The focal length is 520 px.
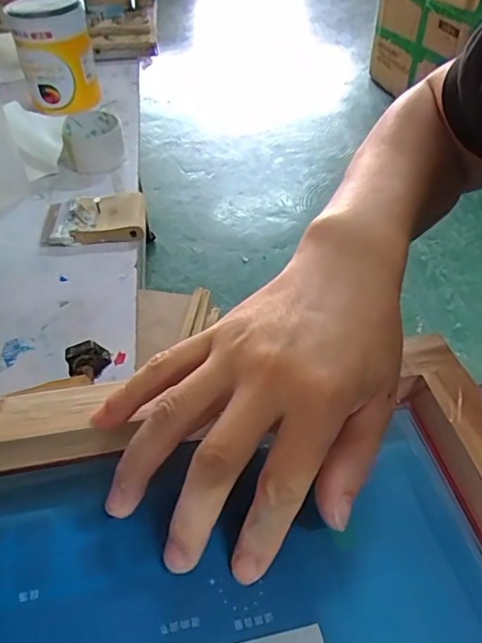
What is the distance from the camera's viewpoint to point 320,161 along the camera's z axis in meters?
2.040

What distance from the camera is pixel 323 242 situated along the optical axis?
294 millimetres

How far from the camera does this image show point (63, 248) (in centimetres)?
57.0

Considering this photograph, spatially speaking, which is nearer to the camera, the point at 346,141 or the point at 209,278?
the point at 209,278

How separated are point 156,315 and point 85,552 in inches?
37.23

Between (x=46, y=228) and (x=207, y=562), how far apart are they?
0.447 metres

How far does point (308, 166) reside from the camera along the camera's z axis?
2022mm

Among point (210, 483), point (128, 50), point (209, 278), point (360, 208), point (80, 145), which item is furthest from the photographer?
point (209, 278)

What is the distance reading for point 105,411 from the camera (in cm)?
26.1

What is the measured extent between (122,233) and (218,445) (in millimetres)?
396

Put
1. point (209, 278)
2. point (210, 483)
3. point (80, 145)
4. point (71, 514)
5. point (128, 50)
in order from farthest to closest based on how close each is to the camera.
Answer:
point (209, 278) → point (128, 50) → point (80, 145) → point (71, 514) → point (210, 483)

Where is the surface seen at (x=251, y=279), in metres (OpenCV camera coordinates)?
(0.031, -0.122, 1.532)

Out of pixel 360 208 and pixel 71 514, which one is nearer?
pixel 71 514

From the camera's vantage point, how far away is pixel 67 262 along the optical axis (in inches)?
22.02

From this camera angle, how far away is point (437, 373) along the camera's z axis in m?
0.308

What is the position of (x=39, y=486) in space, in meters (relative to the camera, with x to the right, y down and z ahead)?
(-0.106, 0.086, 0.272)

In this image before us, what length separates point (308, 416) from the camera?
0.230m

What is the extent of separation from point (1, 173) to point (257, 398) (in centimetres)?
52.4

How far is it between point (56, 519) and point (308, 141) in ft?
6.891

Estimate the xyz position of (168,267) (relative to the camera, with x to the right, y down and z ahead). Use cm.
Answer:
(-22.5, -16.8, 161.2)

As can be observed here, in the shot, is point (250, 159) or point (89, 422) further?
point (250, 159)

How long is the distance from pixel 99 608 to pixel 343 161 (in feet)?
6.577

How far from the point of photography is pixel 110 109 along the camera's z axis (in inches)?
31.76
